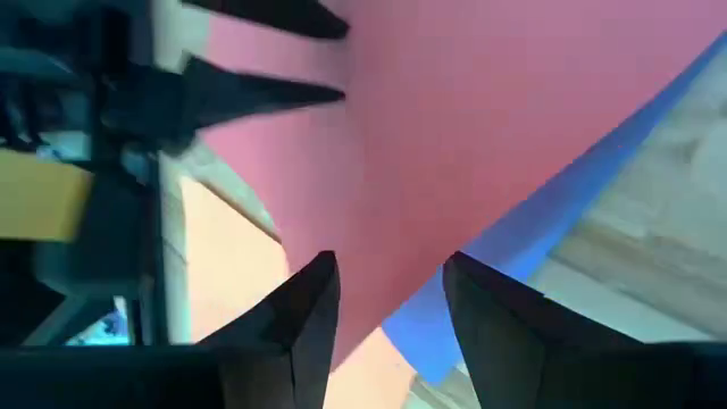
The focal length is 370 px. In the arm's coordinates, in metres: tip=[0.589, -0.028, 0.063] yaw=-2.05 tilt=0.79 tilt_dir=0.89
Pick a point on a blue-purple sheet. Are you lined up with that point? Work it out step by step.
Blue-purple sheet: at (534, 227)
Spot straight below the gripper: (488, 230)
Error right in the image: about 0.017 m
Error up in the image: about 0.004 m
Image right, in the arm's axes = (cos(yaw), sin(yaw)) = (cos(-2.05), sin(-2.05)) = (-0.461, -0.887)
Image up, in the arm's axes = (-sin(yaw), cos(yaw)) = (0.887, -0.461)
Move = error right * image right + error up * image up = 0.017 * (-0.461, -0.887) + 0.004 * (0.887, -0.461) = (-0.004, -0.017) m
New position = tip + move = (0.589, -0.028) + (-0.004, -0.017) = (0.585, -0.045) m
Length of the move = sqrt((-0.004)^2 + (-0.017)^2) = 0.017 m
Lined up (within 0.02 m)? 0.017 < 0.02, so yes
